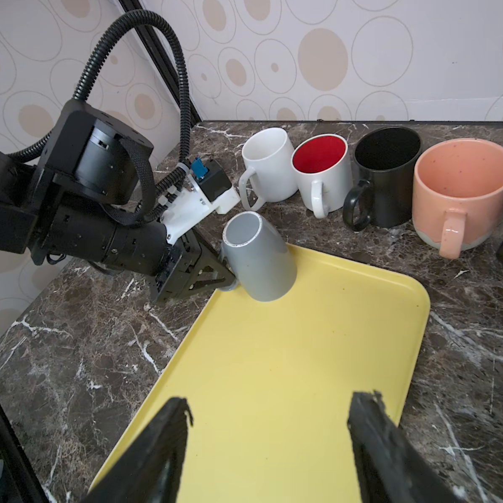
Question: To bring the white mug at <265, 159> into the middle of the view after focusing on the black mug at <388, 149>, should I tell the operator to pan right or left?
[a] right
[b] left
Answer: [b] left

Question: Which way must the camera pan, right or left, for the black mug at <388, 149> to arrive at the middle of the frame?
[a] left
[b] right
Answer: [b] right

